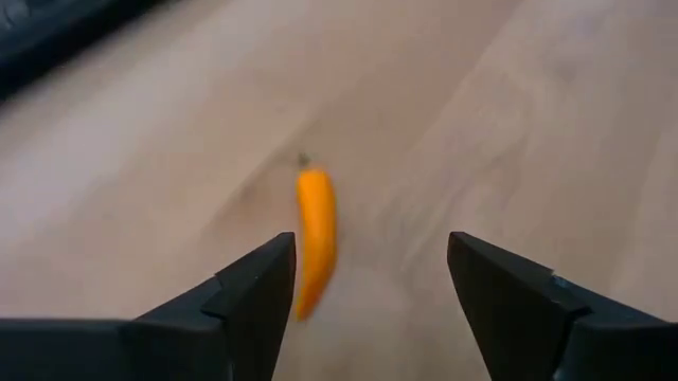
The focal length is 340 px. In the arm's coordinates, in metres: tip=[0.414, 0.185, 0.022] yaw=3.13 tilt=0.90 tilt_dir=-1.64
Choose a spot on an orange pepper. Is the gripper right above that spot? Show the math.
Orange pepper: pixel (315, 241)
Going straight down, the gripper lands at: (366, 273)
Offset right in the image ≈ -0.019 m
Offset up in the image ≈ 0.009 m
Image right, in the arm's axes = (cos(yaw), sin(yaw)) = (cos(3.13), sin(3.13)) = (-1.000, 0.012)
Image up, in the arm's axes = (-sin(yaw), cos(yaw)) = (-0.012, -1.000)
Move = offset right * image right + offset up * image up = -0.019 * (-1.000, 0.012) + 0.009 * (-0.012, -1.000) = (0.019, -0.009) m
Target = tip + move = (0.414, 0.185) + (0.019, -0.009) = (0.433, 0.176) m
Length of the move = sqrt(0.019^2 + (-0.009)^2) = 0.021 m
Lined up (within 0.02 m)? 0.021 >= 0.02, so no
